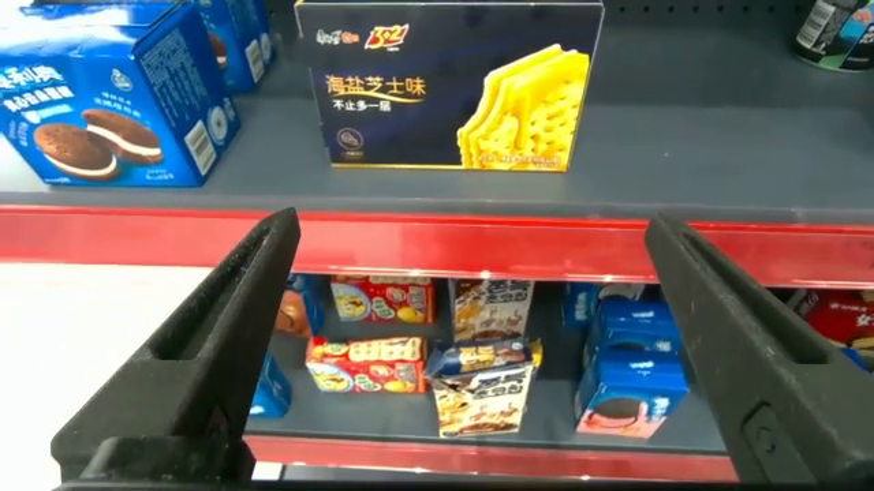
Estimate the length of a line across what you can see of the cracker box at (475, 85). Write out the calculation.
Real span ≈ 16.0 cm
Opposite edges: (313, 85), (586, 85)
Apparent span = 586 - 313 = 273 px
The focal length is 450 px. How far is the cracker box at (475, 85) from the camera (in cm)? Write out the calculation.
Depth = focal length * real span / apparent span = 450 * 16.0 / 273 = 26.4 cm
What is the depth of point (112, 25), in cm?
24.8
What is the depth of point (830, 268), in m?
0.267
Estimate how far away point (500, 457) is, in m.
0.562
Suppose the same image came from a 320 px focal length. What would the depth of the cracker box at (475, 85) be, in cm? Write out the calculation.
Depth = focal length * real span / apparent span = 320 * 16.0 / 273 = 18.8 cm
